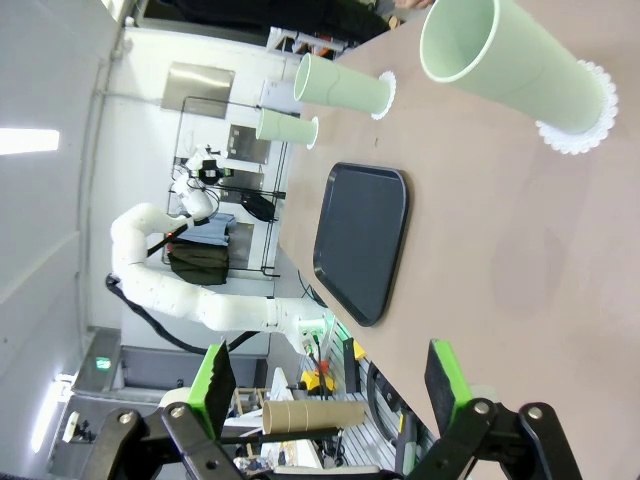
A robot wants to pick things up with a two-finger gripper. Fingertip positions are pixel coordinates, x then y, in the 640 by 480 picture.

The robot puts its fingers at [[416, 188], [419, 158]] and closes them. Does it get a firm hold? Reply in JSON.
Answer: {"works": false, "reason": "misses"}

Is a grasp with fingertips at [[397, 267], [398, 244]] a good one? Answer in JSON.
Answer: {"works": false, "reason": "too_narrow"}

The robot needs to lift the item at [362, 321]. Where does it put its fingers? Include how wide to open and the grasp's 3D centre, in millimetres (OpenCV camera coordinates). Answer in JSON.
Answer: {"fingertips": [[393, 188], [397, 161]], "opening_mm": 44, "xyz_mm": [117, -125, 560]}

